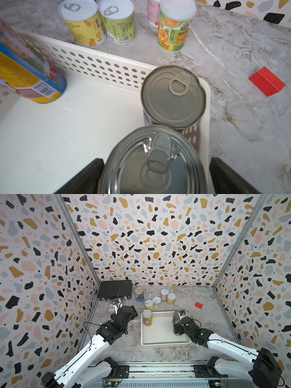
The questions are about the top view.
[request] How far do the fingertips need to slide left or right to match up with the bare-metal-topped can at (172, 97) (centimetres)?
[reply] 1.5cm to the right.
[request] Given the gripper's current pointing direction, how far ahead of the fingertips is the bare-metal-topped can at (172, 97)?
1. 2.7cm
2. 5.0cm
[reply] 2.
